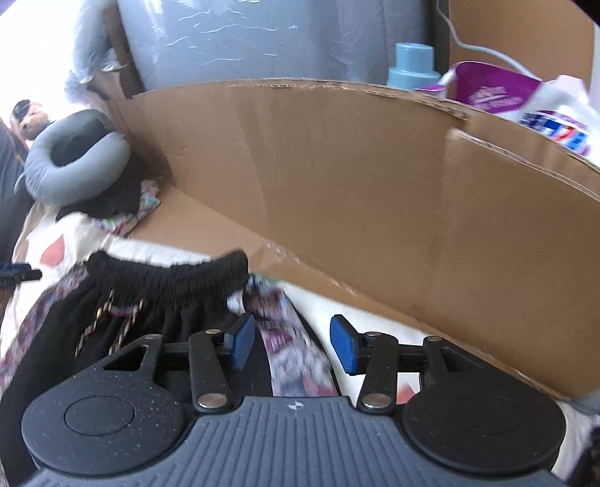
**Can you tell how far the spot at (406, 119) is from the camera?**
135 mm.

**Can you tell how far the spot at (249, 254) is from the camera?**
355 mm.

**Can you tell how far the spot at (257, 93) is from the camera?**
211 mm.

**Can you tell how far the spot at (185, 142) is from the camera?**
379 mm.

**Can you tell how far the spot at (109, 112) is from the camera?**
435 mm.

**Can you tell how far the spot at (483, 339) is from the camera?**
199 mm.

